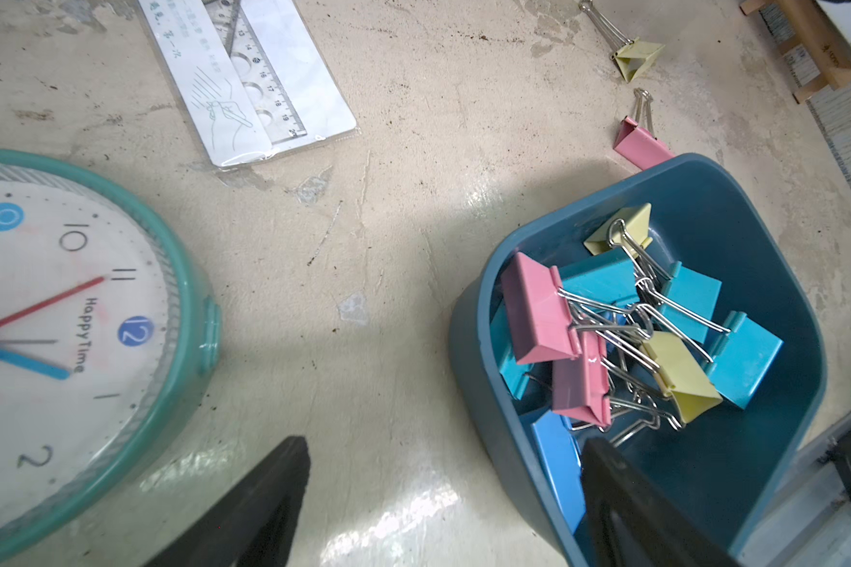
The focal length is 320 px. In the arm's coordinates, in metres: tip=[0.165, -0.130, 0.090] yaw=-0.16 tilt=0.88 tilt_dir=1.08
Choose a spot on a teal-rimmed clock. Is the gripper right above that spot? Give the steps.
Teal-rimmed clock: pixel (91, 313)
Going straight down, the gripper lands at: (400, 431)
Offset right in the picture ≈ -0.112 m
Offset up in the picture ≈ 0.040 m
Picture right, in the arm's axes = (cos(yaw), sin(yaw)) = (cos(-0.16), sin(-0.16)) = (0.987, -0.159)
Picture up, in the arm's axes = (-sin(yaw), cos(yaw)) = (0.159, 0.987)
Move = offset right * picture right + offset up * picture up = -0.112 * (0.987, -0.159) + 0.040 * (0.159, 0.987) = (-0.104, 0.057) m
Target = tip + move = (0.165, -0.130) + (-0.104, 0.057) = (0.061, -0.073) m
Distance to move = sqrt((-0.104)^2 + 0.057^2) = 0.119 m
Lined up (within 0.02 m)? 0.119 >= 0.02, so no
